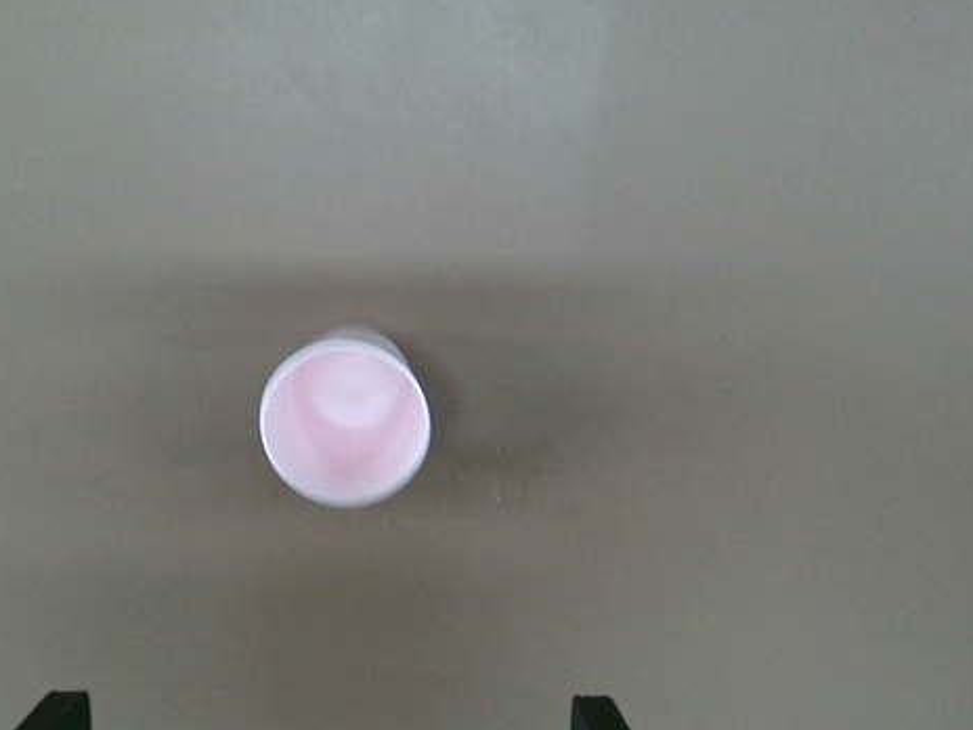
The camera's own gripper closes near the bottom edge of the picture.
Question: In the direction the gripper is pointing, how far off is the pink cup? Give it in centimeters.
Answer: Around 27.3 centimeters.

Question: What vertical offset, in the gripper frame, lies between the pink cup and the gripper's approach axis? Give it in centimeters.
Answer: Up 3.3 centimeters.

